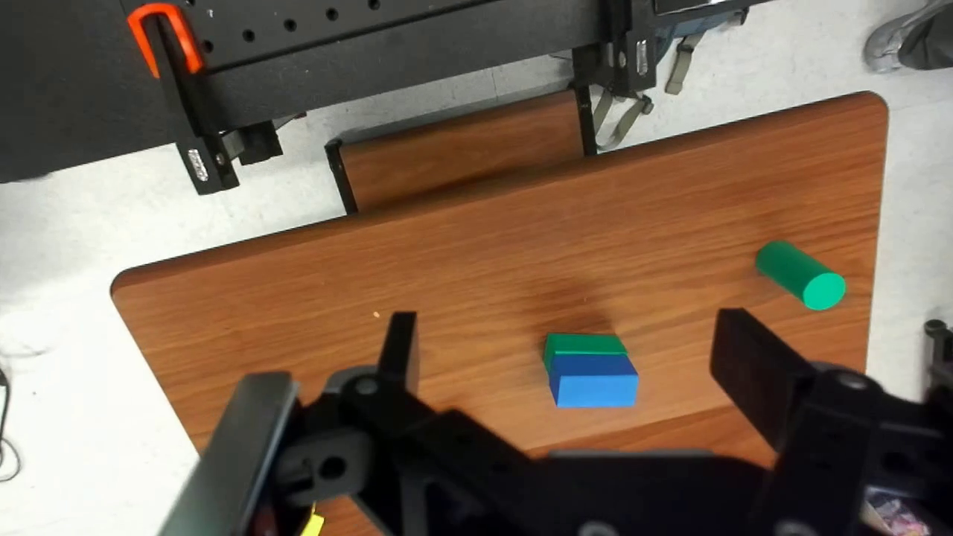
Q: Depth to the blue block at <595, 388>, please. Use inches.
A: Estimated at 16.6 in.
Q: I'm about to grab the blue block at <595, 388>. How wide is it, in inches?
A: Maybe 1.6 in.
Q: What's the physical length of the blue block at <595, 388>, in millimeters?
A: It measures roughly 67 mm.
